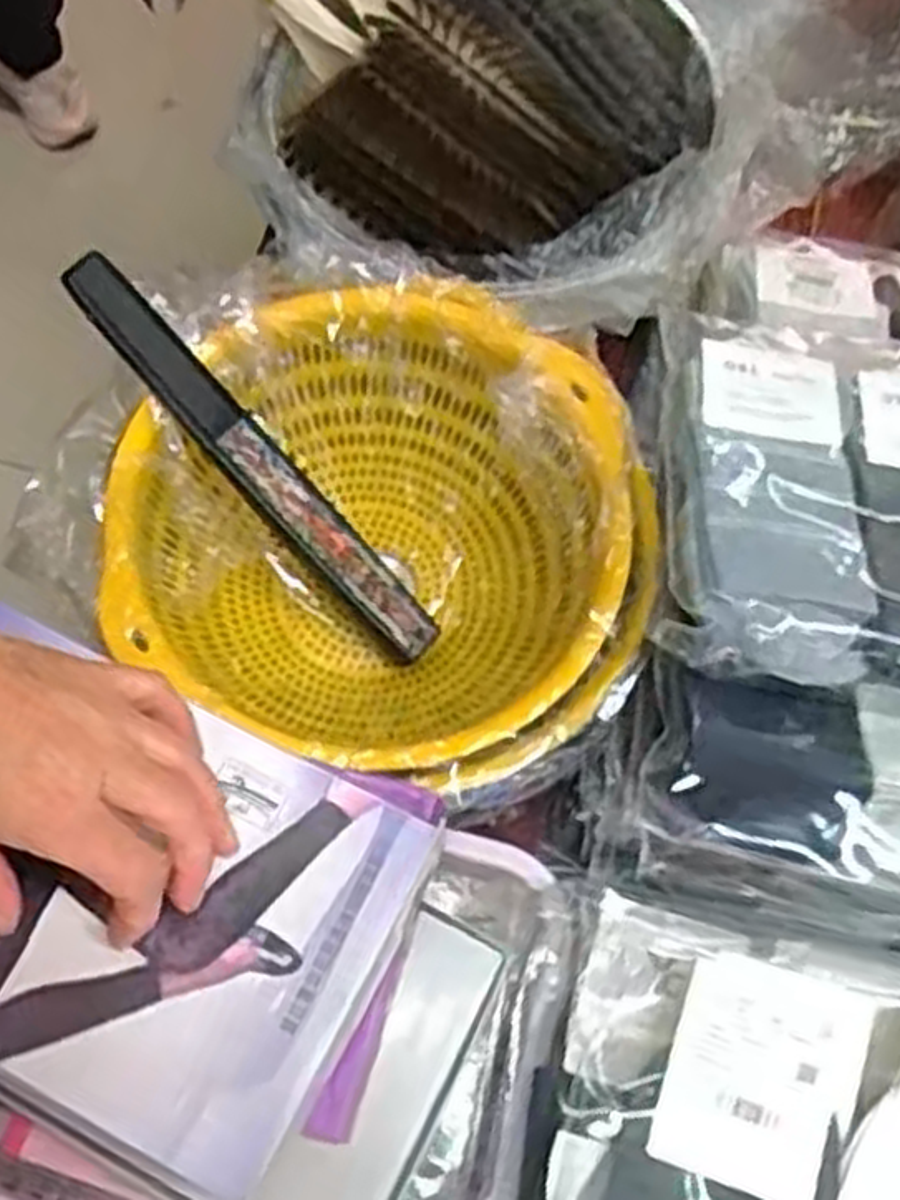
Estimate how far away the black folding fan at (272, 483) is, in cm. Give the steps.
Endpoints: (72, 264), (423, 652)
Real size ≈ 26.9 cm
Size in pixels = √((423 − 72)² + (652 − 264)²) = 523 px
Focal length ≈ 1220 px
Distance from the camera = focal length × real size / size in pixels = 1220 × 26.9 / 523 = 62.7 cm
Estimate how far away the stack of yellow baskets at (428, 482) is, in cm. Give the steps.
Endpoints: (98, 550), (659, 547)
Real size ≈ 29.4 cm
Size in pixels = √((659 − 98)² + (550 − 547)²) = 561 px
Distance from the camera = focal length × real size / size in pixels = 1220 × 29.4 / 561 = 63.9 cm
